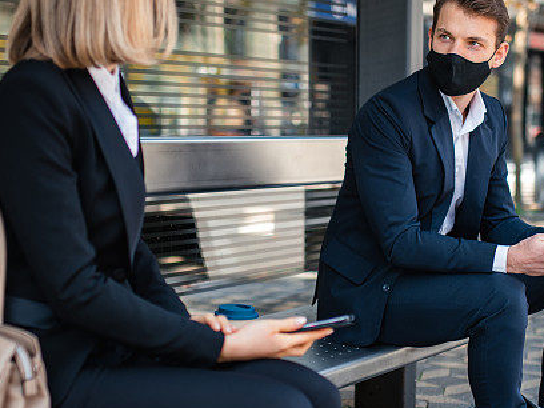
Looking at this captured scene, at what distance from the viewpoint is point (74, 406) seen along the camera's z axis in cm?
218

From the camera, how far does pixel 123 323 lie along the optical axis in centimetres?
224

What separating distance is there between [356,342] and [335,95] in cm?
198

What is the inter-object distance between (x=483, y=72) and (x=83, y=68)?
165 centimetres

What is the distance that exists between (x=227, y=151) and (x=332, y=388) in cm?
163

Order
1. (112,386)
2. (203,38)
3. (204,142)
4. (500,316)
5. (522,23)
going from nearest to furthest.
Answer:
(112,386) < (500,316) < (204,142) < (203,38) < (522,23)

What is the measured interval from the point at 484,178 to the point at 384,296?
0.60 meters

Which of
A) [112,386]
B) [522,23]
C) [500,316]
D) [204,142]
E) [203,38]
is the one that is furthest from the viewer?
[522,23]

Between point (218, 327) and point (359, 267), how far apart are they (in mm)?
1092

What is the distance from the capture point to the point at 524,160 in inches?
1007

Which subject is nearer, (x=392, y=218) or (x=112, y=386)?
(x=112, y=386)

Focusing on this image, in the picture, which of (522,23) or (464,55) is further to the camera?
(522,23)

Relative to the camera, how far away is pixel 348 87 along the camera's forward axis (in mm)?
5124

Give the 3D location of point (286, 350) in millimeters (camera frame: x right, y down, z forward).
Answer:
(33, 344, 2466)

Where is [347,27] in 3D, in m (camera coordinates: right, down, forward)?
(0.38, -0.88, 5.24)

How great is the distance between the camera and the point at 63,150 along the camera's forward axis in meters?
2.20

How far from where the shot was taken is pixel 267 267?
17.2ft

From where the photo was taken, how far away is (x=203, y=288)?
483cm

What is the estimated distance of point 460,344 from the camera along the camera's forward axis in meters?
3.65

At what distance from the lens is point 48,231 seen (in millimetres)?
2158

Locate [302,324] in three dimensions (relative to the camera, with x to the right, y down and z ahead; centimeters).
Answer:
(7, 28, 246)

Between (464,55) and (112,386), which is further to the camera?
(464,55)

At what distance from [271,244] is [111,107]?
2857 millimetres
